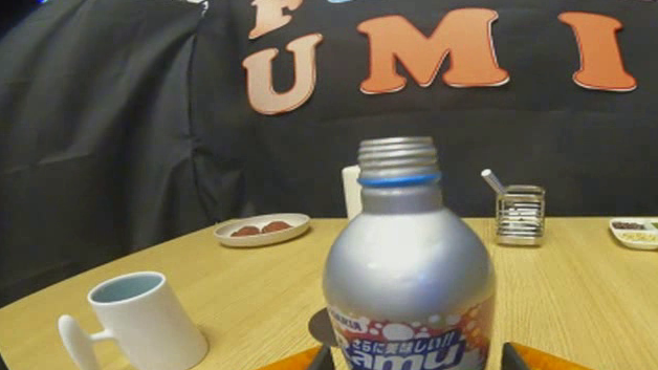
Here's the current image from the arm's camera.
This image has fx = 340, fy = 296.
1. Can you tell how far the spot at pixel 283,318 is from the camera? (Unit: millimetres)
approx. 328 millimetres
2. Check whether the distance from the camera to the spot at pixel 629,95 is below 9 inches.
nope
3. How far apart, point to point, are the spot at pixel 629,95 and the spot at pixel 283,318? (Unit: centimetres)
approx. 88.9 centimetres
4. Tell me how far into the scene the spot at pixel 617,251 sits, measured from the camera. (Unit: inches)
approx. 14.0 inches
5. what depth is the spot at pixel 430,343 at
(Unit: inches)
approx. 4.2 inches
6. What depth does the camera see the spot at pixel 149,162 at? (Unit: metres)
approx. 0.974 metres
